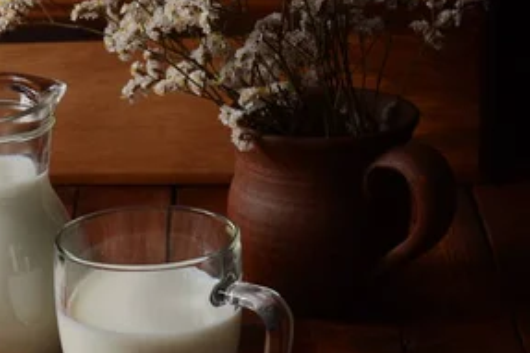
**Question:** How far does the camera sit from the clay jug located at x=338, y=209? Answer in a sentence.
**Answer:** Measured from the camera, the clay jug located at x=338, y=209 is 1.326 metres away.

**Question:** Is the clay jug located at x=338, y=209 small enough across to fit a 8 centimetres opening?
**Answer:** no

